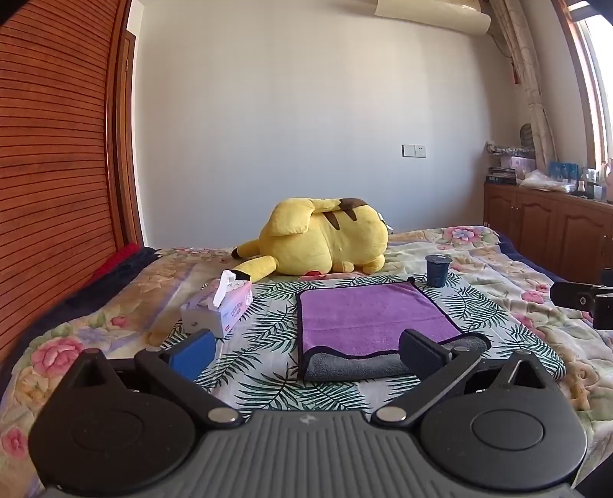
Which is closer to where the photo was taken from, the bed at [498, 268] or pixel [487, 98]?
The bed at [498, 268] is nearer the lens.
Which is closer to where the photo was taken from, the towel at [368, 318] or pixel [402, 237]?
The towel at [368, 318] is nearer the lens.
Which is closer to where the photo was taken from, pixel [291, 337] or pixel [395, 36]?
Pixel [291, 337] is nearer the lens.
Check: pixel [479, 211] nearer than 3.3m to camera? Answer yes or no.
Yes
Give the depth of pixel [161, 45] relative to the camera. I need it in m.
Pixel [161, 45] sits about 1.34m away.
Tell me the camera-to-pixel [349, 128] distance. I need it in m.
Pixel [349, 128] sits about 1.60m away.
